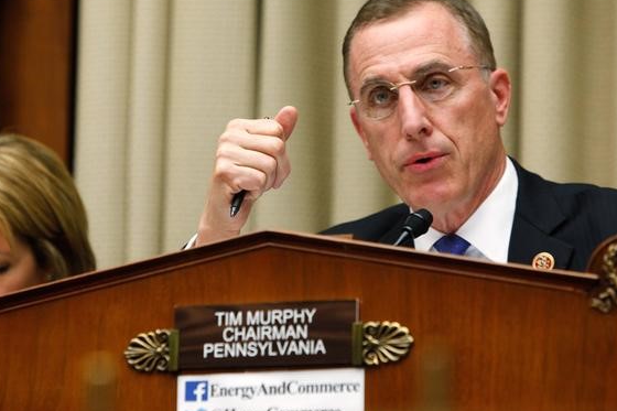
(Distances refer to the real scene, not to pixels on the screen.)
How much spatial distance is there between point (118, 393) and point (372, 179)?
3458mm

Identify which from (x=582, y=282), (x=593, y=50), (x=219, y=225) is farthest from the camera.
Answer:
(x=593, y=50)

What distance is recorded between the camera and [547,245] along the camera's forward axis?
15.3 feet

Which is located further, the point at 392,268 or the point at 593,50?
the point at 593,50

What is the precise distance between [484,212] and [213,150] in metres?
1.65

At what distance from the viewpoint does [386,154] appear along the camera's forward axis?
16.8 feet

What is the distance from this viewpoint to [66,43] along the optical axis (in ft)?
23.3

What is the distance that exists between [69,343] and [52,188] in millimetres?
2556

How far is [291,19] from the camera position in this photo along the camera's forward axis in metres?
6.70

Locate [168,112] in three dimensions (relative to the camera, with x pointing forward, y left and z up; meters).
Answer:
(6.79, 0.38, 0.25)

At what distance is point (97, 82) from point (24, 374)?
3.69 meters

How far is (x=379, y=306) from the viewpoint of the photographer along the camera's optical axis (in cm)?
301

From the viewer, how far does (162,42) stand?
268 inches

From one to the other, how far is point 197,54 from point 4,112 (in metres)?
0.76

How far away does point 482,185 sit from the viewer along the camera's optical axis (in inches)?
201

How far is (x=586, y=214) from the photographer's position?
15.8 feet

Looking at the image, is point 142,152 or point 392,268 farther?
point 142,152

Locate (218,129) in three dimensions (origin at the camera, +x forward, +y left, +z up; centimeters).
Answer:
(661, 24, 20)

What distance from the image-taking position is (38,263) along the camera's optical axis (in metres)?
5.63

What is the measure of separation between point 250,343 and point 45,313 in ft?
1.15

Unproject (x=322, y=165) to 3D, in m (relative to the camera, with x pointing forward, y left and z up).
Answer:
(6.68, -0.04, 0.11)

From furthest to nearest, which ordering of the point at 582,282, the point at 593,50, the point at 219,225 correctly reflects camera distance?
1. the point at 593,50
2. the point at 219,225
3. the point at 582,282
